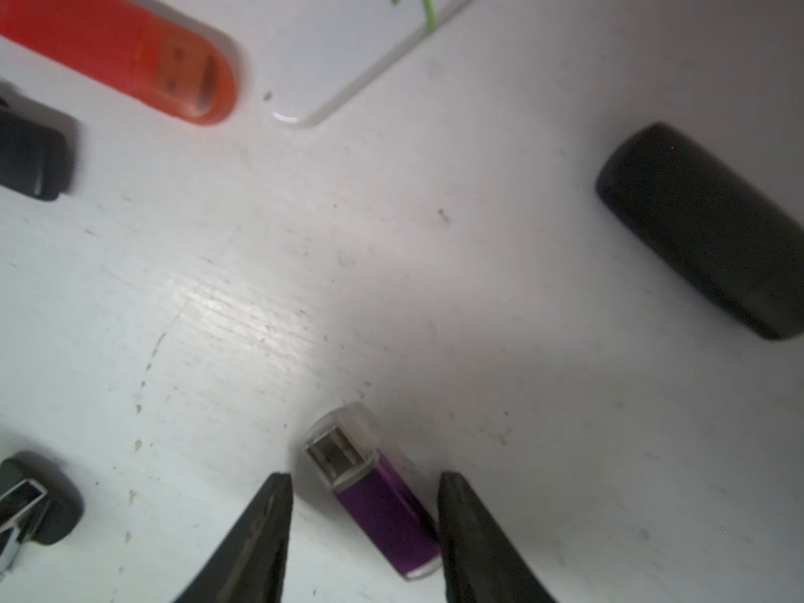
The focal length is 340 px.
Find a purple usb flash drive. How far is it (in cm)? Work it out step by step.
Pixel: (370, 488)
Endpoints: (327, 415), (424, 576)
Size in the image = sqrt((424 - 327)^2 + (576 - 415)^2) = 188 px
Actual size: about 5.2 cm
Depth = focal length * actual size / size in the image = 340 * 5.2 / 188 = 9.4 cm
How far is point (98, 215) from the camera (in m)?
0.090
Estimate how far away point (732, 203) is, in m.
0.068
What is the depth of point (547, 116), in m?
0.075
